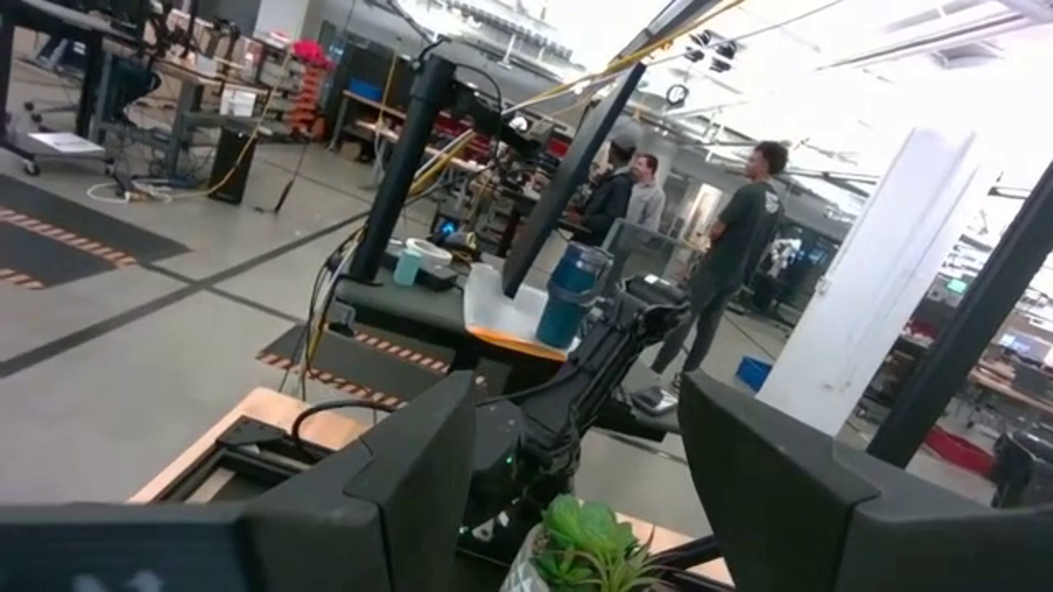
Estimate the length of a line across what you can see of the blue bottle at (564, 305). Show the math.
True size ~ 18.8 cm
Edge pixels: (546, 342), (594, 246)
Size in pixels = sqrt((594 - 546)**2 + (342 - 246)**2) = 107 px
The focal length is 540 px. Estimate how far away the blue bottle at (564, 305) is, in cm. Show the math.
Depth = focal length * true size / size in pixels = 540 * 18.8 / 107 = 94.9 cm
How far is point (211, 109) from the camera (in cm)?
399.5
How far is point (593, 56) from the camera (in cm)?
466.2
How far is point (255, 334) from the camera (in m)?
2.444
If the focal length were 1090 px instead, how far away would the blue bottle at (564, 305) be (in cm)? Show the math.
Depth = focal length * true size / size in pixels = 1090 * 18.8 / 107 = 191.5 cm
